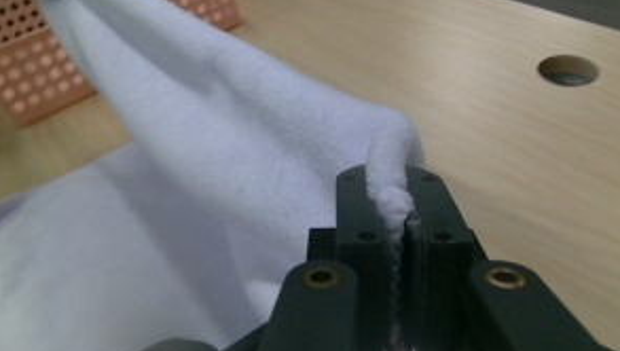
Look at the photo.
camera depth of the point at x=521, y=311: 6 centimetres
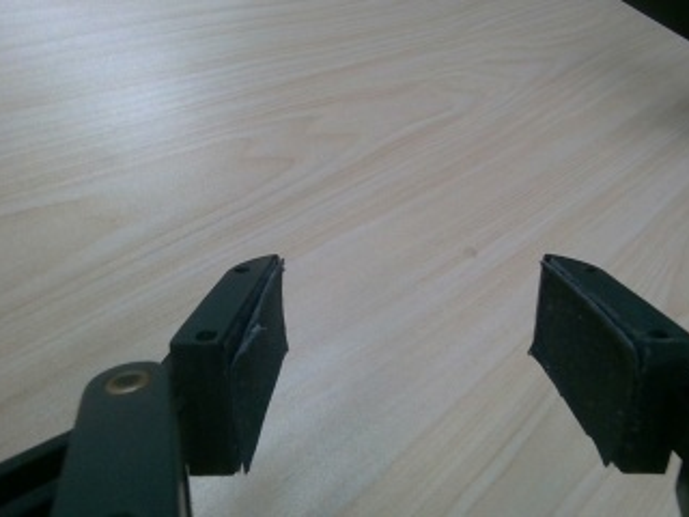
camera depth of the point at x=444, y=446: 16 centimetres
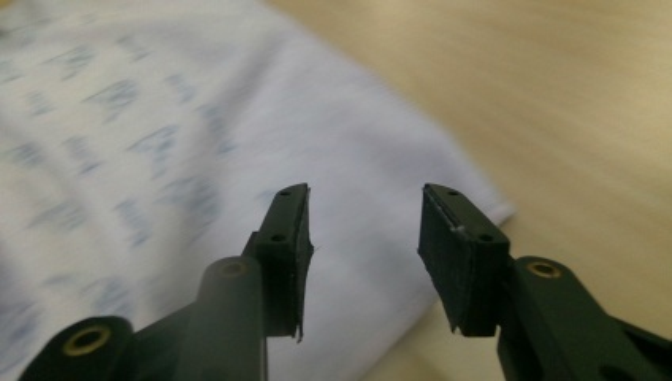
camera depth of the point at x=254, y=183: 16 centimetres
